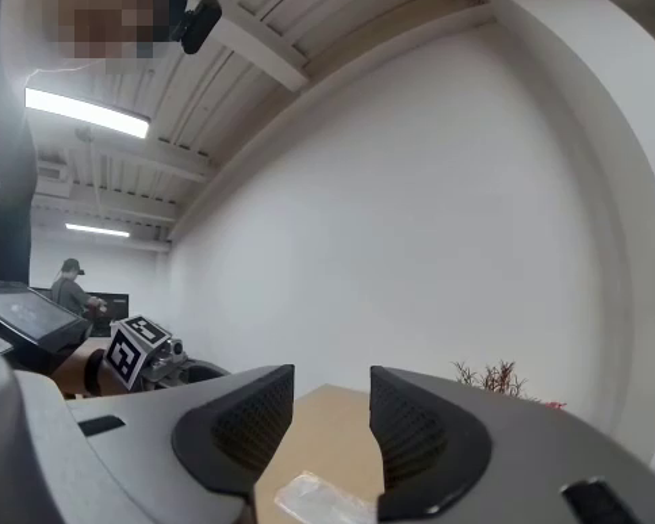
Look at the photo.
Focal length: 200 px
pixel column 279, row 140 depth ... 5.1 ft
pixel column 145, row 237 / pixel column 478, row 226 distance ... 19.0 ft
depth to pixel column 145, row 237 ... 12.6 ft
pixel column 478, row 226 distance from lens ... 2.2 ft
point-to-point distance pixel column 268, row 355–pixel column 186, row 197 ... 10.0 ft
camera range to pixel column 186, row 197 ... 9.6 ft
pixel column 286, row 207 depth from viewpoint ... 4.6 ft
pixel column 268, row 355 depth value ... 4.4 ft
